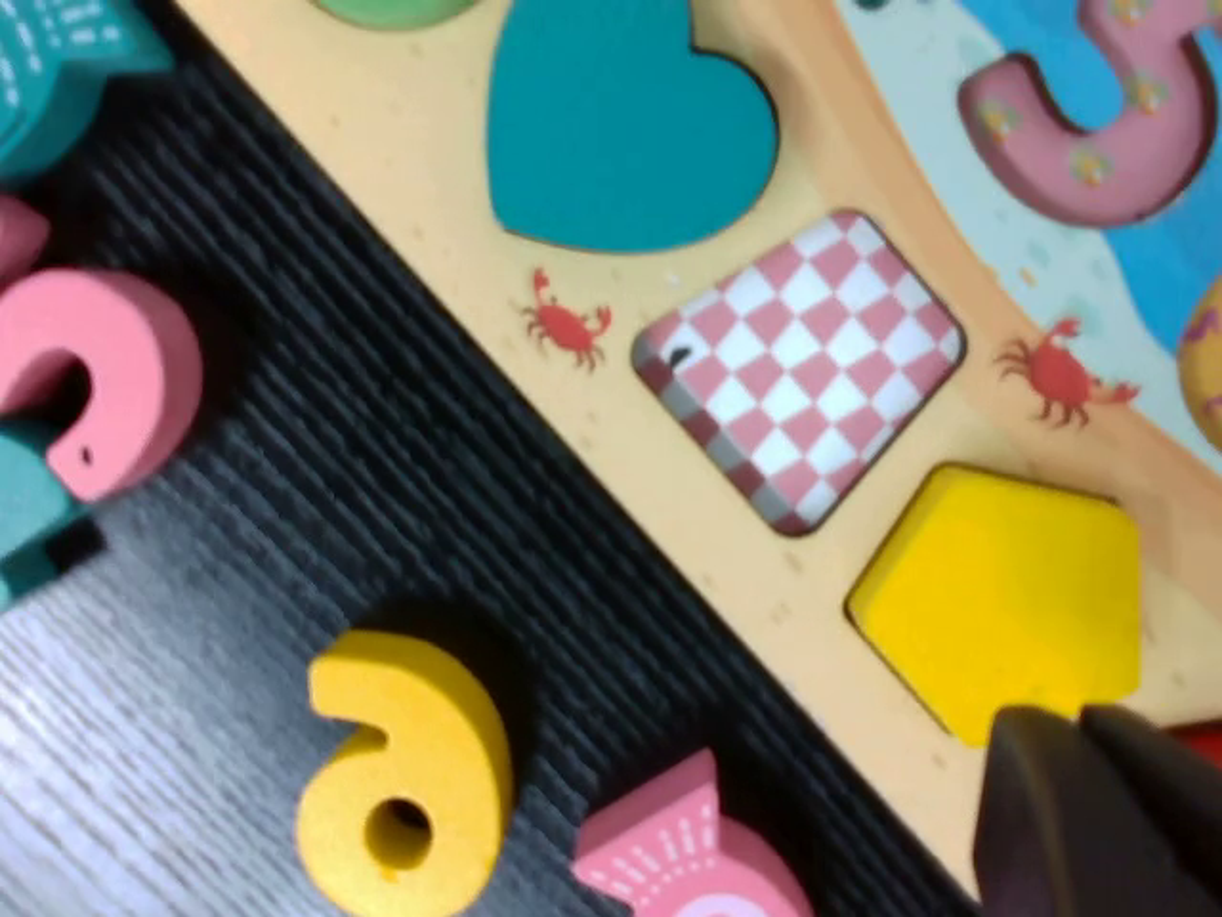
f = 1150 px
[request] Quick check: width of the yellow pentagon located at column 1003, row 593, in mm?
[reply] Looks like 35 mm.
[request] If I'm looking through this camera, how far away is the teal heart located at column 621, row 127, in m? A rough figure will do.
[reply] 0.14 m, roughly.
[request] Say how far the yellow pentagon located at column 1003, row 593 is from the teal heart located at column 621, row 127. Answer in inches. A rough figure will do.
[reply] It's about 3 in.
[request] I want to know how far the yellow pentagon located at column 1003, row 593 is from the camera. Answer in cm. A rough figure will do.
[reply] 14 cm from the camera.
